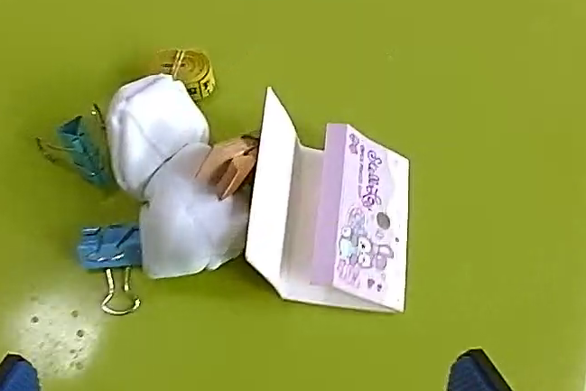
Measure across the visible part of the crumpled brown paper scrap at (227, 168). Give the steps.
Real span ~ 2.1 cm
Edges: (212, 189), (251, 136)
Apparent span = sqrt((251 - 212)**2 + (189 - 136)**2) = 66 px
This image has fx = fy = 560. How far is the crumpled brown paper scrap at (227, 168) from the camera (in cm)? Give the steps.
Depth = focal length * real span / apparent span = 560 * 2.1 / 66 = 17.8 cm
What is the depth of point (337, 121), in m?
0.23
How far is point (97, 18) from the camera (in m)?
0.25
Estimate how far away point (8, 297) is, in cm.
19.6
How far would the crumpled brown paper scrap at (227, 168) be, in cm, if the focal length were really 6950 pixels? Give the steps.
Depth = focal length * real span / apparent span = 6950 * 2.1 / 66 = 221.1 cm
